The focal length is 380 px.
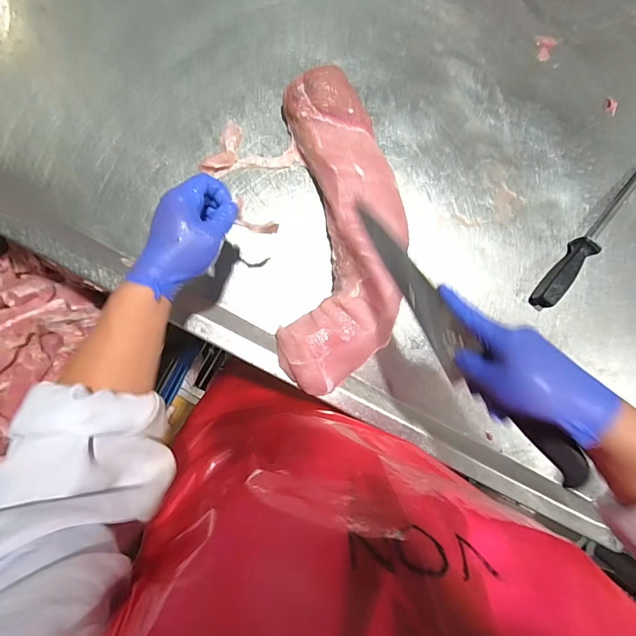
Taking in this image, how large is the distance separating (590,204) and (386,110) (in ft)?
1.18

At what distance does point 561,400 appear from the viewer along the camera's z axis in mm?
299

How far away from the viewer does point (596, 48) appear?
23.89 inches

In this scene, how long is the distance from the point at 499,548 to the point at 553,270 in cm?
48.2

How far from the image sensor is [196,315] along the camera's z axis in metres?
0.52

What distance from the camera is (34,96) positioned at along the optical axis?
1.758ft

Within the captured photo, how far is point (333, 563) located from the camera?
7.91 inches

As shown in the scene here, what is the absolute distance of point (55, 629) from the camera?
0.587 feet

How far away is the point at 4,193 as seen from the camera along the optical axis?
0.51 metres

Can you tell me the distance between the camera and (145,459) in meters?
0.34

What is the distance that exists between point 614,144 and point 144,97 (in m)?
0.73

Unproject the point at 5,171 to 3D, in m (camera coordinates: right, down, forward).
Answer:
(-0.434, -0.203, 0.522)

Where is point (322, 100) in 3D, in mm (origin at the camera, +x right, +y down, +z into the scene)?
(6, -301, 519)

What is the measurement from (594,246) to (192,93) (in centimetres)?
64.2

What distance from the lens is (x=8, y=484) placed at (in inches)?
11.12

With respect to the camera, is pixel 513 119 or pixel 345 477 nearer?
pixel 345 477

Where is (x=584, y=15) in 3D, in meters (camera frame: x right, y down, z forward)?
(0.433, -0.491, 0.609)

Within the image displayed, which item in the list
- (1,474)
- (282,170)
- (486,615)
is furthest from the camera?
(282,170)

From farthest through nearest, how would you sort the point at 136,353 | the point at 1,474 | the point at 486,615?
the point at 136,353
the point at 1,474
the point at 486,615

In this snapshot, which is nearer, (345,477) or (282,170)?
(345,477)

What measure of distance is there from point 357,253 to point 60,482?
0.40m

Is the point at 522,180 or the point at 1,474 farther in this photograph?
the point at 522,180

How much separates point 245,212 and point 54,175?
269 millimetres
